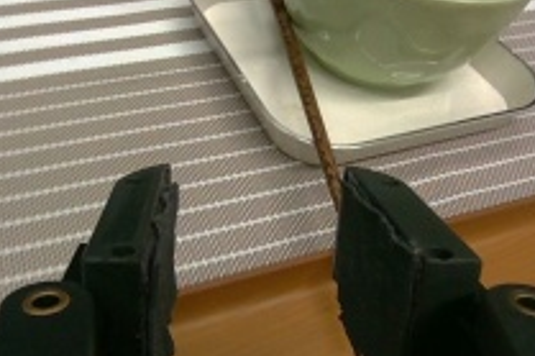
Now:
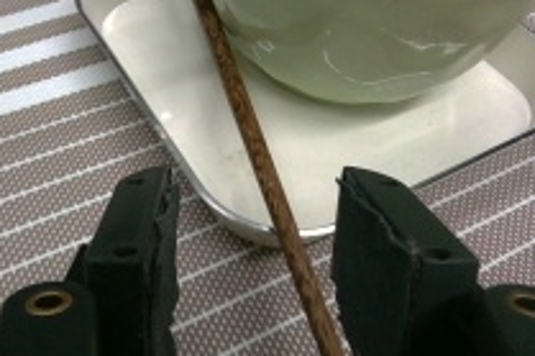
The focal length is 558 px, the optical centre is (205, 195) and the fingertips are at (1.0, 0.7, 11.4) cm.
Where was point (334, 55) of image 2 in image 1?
[366, 43]
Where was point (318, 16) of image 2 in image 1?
[356, 13]
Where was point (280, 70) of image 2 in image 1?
[330, 55]
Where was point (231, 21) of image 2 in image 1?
[299, 18]
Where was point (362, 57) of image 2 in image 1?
[383, 45]
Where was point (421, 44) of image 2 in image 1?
[423, 36]
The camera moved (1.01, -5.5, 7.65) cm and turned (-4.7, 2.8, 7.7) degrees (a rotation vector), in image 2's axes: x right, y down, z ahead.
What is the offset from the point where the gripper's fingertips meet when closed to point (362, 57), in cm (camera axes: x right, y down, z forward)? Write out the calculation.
Match in image 1: (383, 45)
Lens distortion: small
With the camera's turn undone = (383, 45) rotated by (4.7, -2.8, -7.7) degrees = (333, -24)
Parallax in y = -24 - 57 = -81 px
Pixels from centre = -24 - 195 = -219 px
Depth = (focal length · move down - pixels from centre · move ahead) / parallax = (558 · (-5.5) - (-219) · 7.65) / (-81) = (-3069 - (-1675.35)) / (-81) = -1393.65 / (-81) = 17.2 cm
Right of the camera = (x - centre x) · depth / focal length = (362 - 205) · 17.2 / 558 = 4.8 cm
Down from the camera = (y - centre y) · depth / focal length = (57 - 195) · 17.2 / 558 = -4.3 cm
Offset = (right, down, depth) - fingertips = (4.8, -4.3, 17.2) - (1.0, 0.7, 11.4) = (3.8, -5.0, 5.8) cm
Between the fingers? no
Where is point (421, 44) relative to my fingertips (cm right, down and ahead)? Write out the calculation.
Match in image 1: (423, 36)
Lens distortion: small
With the camera's turn undone = (423, 36) rotated by (4.7, -2.8, -7.7) degrees = (372, -38)
Parallax in y = -38 - 44 = -82 px
Pixels from centre = -38 - 195 = -233 px
Depth = (focal length · move down - pixels from centre · move ahead) / parallax = (558 · (-5.5) - (-233) · 7.65) / (-82) = (-3069 - (-1782.45)) / (-82) = -1286.55 / (-82) = 15.7 cm
Right of the camera = (x - centre x) · depth / focal length = (421 - 205) · 15.7 / 558 = 6.1 cm
Down from the camera = (y - centre y) · depth / focal length = (44 - 195) · 15.7 / 558 = -4.2 cm
Offset = (right, down, depth) - fingertips = (6.1, -4.2, 15.7) - (1.0, 0.7, 11.4) = (5.1, -4.9, 4.3) cm
Between the fingers? no
